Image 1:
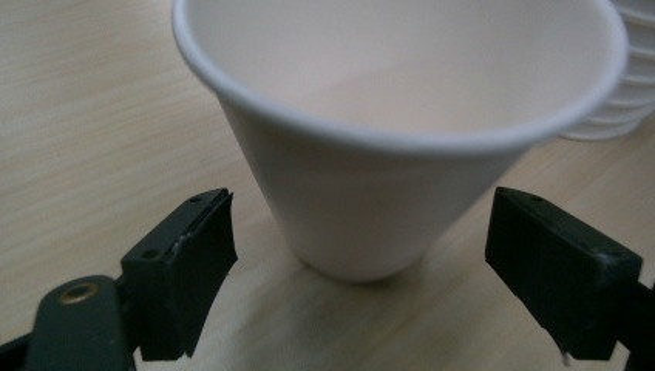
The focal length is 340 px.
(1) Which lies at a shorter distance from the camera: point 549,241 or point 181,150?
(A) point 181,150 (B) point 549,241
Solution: (B) point 549,241
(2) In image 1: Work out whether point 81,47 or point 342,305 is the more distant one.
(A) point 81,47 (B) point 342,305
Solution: (A) point 81,47
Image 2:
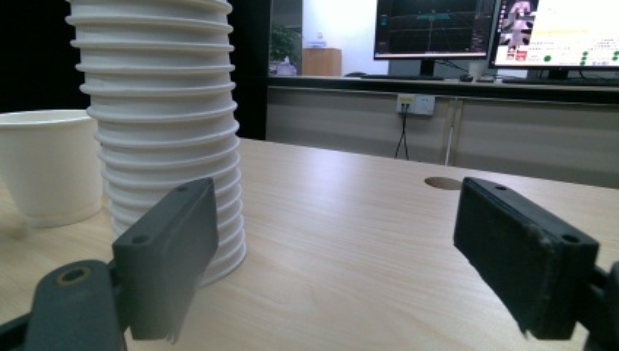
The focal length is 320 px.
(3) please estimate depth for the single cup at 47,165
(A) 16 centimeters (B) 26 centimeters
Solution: (B) 26 centimeters
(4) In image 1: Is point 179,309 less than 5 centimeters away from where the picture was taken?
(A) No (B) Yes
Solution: (A) No
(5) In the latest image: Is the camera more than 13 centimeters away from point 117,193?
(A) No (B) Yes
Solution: (B) Yes
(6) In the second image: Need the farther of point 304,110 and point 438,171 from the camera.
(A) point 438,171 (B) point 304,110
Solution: (B) point 304,110
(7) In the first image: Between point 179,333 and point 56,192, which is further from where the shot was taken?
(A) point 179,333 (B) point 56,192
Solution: (B) point 56,192
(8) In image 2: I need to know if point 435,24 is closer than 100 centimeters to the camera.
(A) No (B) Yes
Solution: (A) No
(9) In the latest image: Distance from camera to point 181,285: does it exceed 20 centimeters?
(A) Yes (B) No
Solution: (B) No
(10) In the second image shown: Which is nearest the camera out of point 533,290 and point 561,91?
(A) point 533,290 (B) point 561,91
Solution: (A) point 533,290
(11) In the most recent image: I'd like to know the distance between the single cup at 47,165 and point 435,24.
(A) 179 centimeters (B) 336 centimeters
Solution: (A) 179 centimeters
